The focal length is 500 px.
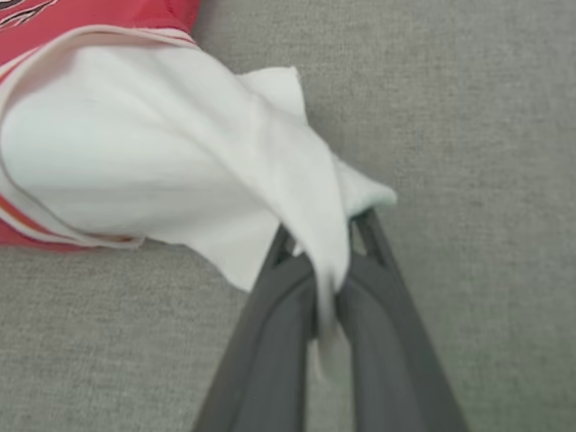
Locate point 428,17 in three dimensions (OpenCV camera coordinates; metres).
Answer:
(0.059, -0.084, 0.200)

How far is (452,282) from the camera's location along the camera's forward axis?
0.496 ft

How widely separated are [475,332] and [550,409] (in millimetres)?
27

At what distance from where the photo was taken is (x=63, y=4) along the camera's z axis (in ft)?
0.754

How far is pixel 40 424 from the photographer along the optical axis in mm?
161

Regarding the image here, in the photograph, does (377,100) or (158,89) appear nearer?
(158,89)

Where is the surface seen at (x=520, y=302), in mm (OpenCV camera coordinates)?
(68, 25, 145)

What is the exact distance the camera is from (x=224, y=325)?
0.160m

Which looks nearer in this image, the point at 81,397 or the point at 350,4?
the point at 81,397

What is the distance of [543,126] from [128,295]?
0.152 m

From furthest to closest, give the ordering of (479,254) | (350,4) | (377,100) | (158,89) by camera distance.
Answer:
(350,4)
(377,100)
(479,254)
(158,89)

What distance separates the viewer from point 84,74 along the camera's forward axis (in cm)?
13.0

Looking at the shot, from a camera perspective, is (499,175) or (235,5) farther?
(235,5)

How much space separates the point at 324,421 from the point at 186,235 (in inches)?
2.57

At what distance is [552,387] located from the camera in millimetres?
135

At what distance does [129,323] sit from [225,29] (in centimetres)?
13.2

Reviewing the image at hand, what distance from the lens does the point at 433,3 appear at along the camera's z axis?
0.204 metres

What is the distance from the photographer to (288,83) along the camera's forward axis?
0.501 feet

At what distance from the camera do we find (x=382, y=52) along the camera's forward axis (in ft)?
0.642

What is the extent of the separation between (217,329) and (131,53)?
8.5 cm

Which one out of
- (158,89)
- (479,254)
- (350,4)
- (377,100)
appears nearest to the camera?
(158,89)

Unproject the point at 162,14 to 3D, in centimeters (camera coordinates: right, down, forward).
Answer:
(-5.4, -8.7, 21.0)

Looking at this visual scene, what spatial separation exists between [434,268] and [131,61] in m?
0.105
